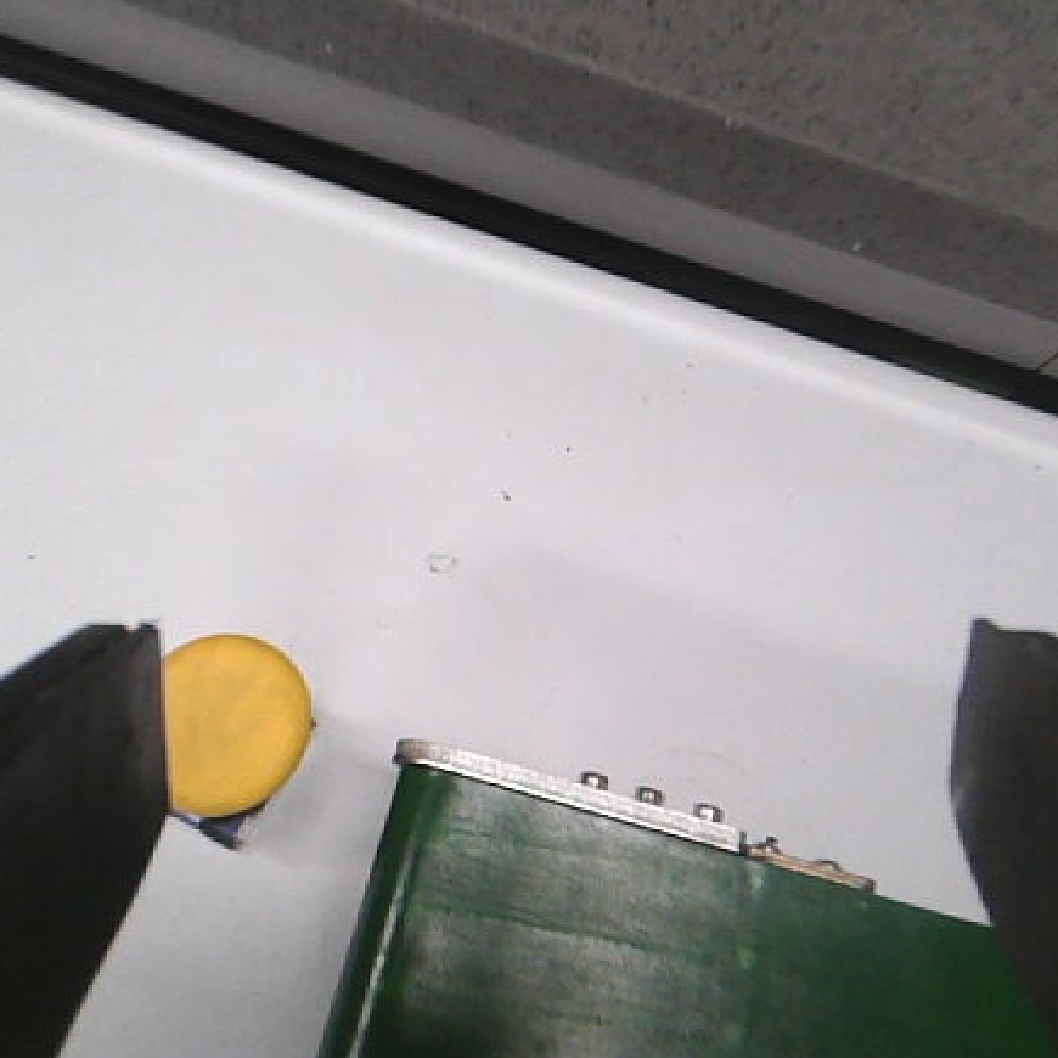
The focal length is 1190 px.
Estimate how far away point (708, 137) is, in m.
0.340
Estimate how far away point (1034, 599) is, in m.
0.395
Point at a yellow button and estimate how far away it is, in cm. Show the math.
Pixel: (237, 696)
Opposite edges: (235, 635), (242, 810)
Size in pixels = sqrt((242 - 235)^2 + (810 - 635)^2) = 175 px
Physical size ≈ 3.8 cm
Depth = focal length * physical size / size in pixels = 1190 * 3.8 / 175 = 25.8 cm
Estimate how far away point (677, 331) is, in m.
0.411
